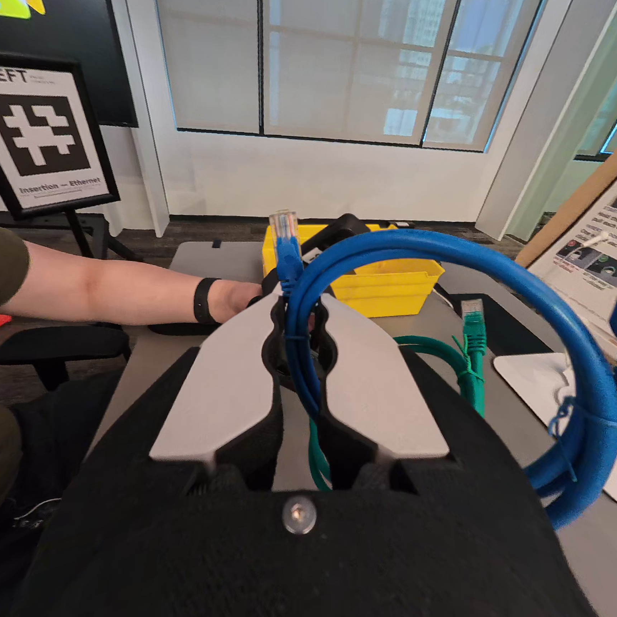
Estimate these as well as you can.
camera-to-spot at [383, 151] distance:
2.79 metres
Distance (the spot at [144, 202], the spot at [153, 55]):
1.04 metres
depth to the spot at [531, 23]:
2.50 metres
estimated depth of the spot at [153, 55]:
2.12 metres
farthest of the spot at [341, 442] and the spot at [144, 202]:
the spot at [144, 202]
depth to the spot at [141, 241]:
2.35 metres
